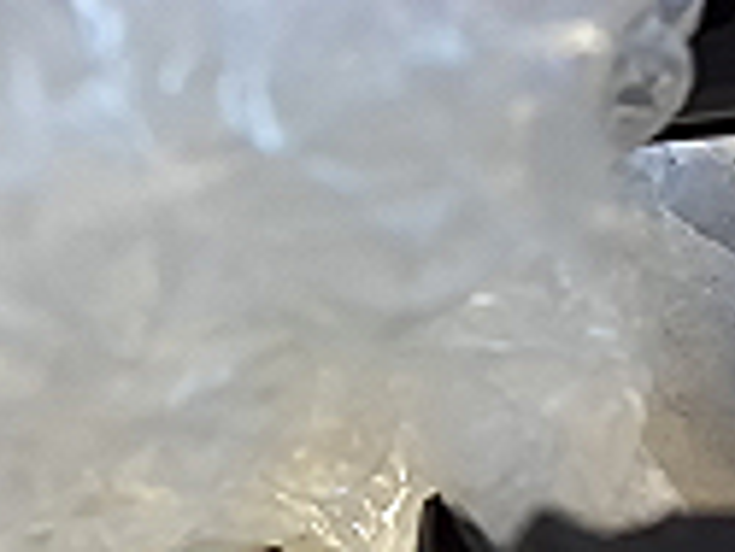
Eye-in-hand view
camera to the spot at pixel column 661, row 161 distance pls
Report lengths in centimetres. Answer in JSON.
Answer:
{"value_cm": 93.6}
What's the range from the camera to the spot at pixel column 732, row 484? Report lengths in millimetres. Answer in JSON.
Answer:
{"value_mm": 1138}
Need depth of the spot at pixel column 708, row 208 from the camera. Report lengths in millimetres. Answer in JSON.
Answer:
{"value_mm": 1002}
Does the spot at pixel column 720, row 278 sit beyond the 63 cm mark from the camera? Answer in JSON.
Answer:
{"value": true}
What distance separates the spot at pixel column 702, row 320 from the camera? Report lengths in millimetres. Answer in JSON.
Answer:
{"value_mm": 1035}
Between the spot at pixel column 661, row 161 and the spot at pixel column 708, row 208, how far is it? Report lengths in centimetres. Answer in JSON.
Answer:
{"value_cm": 16.0}
